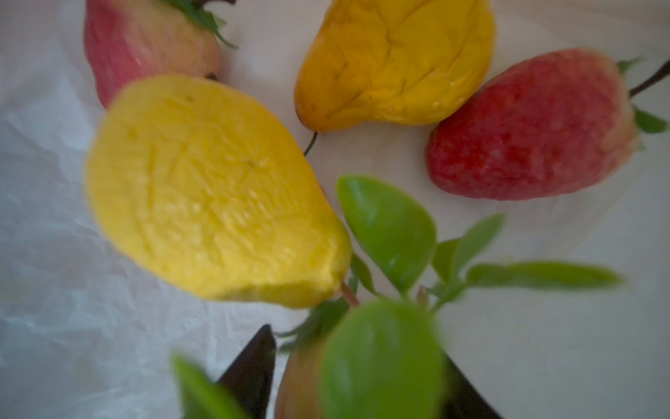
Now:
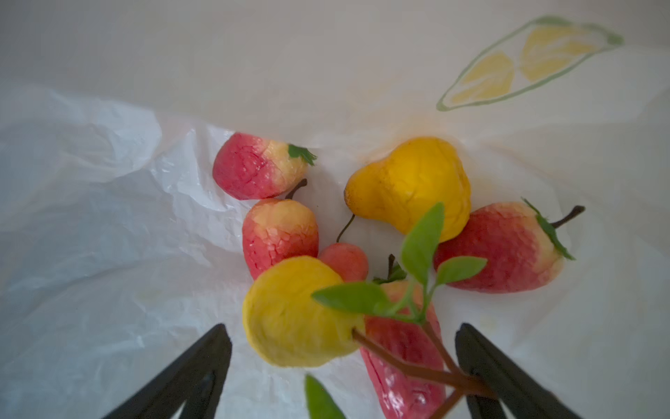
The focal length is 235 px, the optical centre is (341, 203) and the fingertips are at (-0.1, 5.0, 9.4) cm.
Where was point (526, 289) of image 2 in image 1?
[579, 182]
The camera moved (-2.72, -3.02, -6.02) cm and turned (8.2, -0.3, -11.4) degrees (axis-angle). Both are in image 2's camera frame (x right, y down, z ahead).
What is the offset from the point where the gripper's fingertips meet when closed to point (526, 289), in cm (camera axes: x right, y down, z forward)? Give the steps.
Match in image 1: (579, 182)
Lens distortion: small
Without the rotation = (579, 182) rotated by (-8.2, 0.3, 11.4) degrees = (580, 264)
Shift in x = 580 - 526 = 54 px
Pixels from centre = 580 - 341 = 239 px
Depth = (focal length · move right - pixels from centre · move ahead) / shift = (235 · (-2.72) - 239 · (-6.02)) / 54 = (-639.2 - (-1438.78)) / 54 = 799.58 / 54 = 14.8 cm
Right of the camera ≈ 11.6 cm
Down from the camera ≈ 5.1 cm
From the fingertips = (right, down, depth) - fingertips = (11.6, 5.1, 14.8) - (-0.1, 5.0, 9.4) = (11.7, 0.1, 5.4) cm
Between the fingers? no
